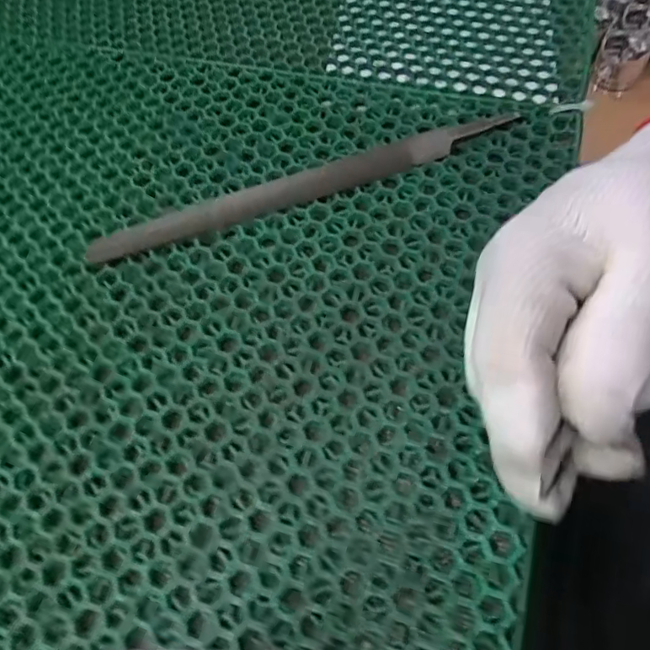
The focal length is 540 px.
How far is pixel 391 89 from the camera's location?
1.063ft

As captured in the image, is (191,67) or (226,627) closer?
(226,627)

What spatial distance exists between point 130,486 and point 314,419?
0.273ft

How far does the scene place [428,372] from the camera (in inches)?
9.69

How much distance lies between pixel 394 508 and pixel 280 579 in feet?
0.174

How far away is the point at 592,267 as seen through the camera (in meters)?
0.159

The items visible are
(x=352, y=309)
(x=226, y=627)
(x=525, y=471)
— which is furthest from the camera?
(x=352, y=309)

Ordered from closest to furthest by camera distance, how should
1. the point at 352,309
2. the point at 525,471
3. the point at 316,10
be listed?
the point at 525,471 → the point at 352,309 → the point at 316,10

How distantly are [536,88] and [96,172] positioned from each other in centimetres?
26.1

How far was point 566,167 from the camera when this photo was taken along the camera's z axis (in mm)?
292

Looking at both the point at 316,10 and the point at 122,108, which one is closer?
the point at 122,108

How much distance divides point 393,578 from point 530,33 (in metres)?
0.330

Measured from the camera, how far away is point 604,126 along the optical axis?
3.649ft

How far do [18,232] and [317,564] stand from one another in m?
0.234

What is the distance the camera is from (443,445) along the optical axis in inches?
9.12

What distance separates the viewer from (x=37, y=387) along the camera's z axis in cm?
25.4

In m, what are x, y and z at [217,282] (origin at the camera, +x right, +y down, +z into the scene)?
(-0.054, -0.021, 0.273)

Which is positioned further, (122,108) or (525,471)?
(122,108)

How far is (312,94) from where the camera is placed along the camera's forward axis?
32.6 centimetres

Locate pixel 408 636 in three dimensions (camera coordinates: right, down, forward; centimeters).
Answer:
(3.1, 11.5, 20.1)

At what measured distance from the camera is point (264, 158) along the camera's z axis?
12.05 inches

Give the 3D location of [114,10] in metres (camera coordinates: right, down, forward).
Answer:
(-0.149, -0.222, 0.383)

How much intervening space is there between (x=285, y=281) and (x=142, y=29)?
231mm
